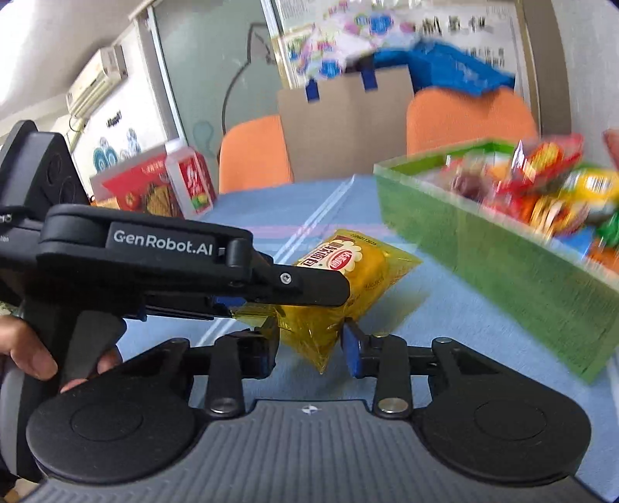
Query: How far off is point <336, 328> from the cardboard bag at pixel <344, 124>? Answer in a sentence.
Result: In the real scene, the cardboard bag at pixel <344, 124> and point <336, 328> are separated by 77 cm, point to point.
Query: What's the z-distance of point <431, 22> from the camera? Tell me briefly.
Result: The z-distance from the camera to point <431, 22> is 68 cm.
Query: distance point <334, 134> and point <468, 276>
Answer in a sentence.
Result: Measured in 3D, the distance from point <334, 134> to point <468, 276> is 71 cm.
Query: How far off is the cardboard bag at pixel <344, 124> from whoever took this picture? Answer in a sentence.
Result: The estimated depth of the cardboard bag at pixel <344, 124> from the camera is 78 cm.
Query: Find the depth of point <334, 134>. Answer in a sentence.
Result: Seen from the camera, point <334, 134> lies at a depth of 80 cm.
